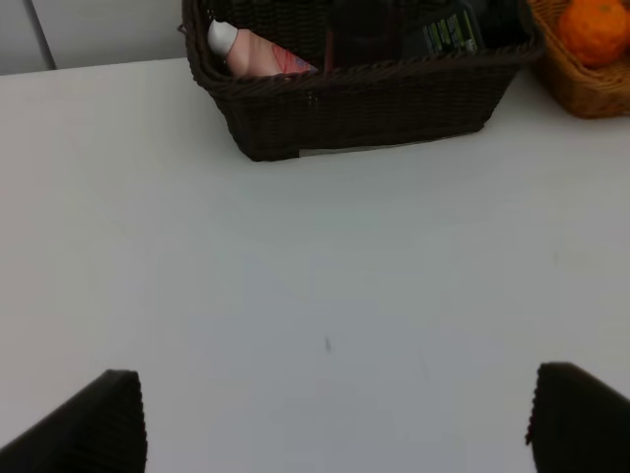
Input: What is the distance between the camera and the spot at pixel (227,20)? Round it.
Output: 24 in.
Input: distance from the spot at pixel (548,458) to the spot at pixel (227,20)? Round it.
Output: 22 in.
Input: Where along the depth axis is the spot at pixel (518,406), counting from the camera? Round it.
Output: 16 in.
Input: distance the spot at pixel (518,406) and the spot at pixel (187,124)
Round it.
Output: 15 in.
